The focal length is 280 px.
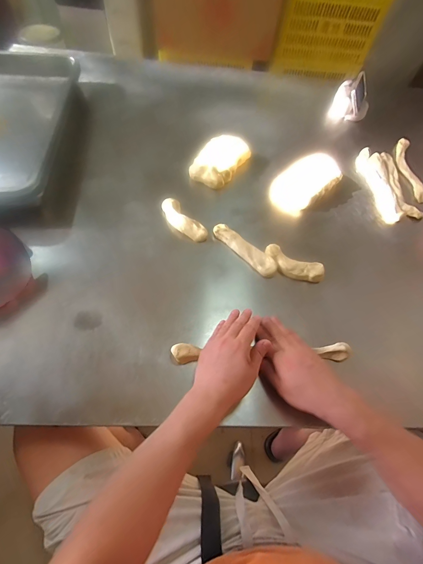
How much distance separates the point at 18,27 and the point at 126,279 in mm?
2241

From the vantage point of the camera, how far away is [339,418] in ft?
1.296

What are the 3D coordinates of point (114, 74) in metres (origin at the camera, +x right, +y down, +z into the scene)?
(-0.322, -0.685, 0.915)

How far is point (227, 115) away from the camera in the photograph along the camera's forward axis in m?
0.869

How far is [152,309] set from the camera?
1.789ft

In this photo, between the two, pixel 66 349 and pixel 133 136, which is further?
pixel 133 136

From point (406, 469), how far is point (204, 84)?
3.622ft

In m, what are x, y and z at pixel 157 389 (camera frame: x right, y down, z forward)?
(-0.092, 0.182, 0.468)

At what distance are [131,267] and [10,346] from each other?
25.3 cm

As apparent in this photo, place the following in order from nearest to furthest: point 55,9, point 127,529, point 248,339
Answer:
point 127,529 < point 248,339 < point 55,9

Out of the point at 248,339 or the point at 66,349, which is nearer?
the point at 248,339

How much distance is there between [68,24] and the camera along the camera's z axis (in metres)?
1.735

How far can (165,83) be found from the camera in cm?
90.9

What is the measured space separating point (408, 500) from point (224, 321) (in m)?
0.353

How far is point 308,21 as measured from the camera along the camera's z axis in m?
1.500

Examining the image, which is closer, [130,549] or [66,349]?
[130,549]

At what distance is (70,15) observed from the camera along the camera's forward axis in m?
1.700

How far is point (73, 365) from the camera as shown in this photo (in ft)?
1.567

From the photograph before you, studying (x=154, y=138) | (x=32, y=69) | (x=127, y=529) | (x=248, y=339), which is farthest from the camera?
(x=32, y=69)

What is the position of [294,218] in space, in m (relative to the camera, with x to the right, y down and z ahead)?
(0.213, -0.163, 0.709)

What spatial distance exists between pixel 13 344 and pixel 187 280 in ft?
1.101

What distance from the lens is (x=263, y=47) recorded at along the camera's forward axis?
1.625 meters

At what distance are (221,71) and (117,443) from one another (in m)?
1.174
